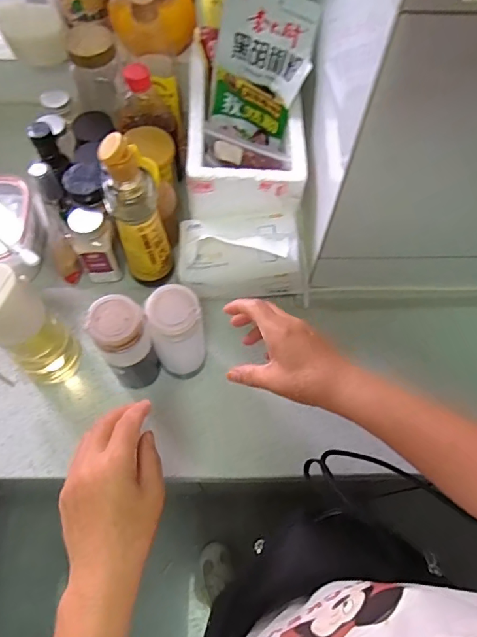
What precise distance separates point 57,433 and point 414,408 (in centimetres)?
44.0

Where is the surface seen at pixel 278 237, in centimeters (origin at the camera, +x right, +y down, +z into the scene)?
(5.0, -10.4, 59.5)

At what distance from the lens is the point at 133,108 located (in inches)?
24.90

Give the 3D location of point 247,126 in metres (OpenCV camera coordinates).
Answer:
(0.014, -0.280, 0.680)

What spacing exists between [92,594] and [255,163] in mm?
518

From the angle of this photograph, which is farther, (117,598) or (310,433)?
(310,433)

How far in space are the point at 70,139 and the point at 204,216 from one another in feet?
0.777

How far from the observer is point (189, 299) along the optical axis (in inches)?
19.30

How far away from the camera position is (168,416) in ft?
1.984

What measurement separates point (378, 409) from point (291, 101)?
1.367 ft

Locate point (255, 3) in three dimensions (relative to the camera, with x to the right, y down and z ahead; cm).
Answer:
(2.2, -39.5, 58.5)

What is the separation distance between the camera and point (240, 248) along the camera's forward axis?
58.6 cm

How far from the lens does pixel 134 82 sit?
23.39 inches

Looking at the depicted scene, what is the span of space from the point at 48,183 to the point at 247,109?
0.290 meters

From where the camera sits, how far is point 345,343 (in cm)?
67.9

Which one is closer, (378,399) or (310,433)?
(378,399)

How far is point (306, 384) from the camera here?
410 mm

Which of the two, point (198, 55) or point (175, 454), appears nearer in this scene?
point (175, 454)

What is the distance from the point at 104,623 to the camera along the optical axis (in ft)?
0.997

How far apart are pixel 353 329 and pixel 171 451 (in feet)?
1.010

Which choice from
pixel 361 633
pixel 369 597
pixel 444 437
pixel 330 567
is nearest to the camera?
pixel 361 633

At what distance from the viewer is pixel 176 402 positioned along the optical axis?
0.615m

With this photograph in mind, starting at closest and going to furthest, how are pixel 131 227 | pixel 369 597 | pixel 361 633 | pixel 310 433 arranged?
pixel 361 633 → pixel 369 597 → pixel 131 227 → pixel 310 433
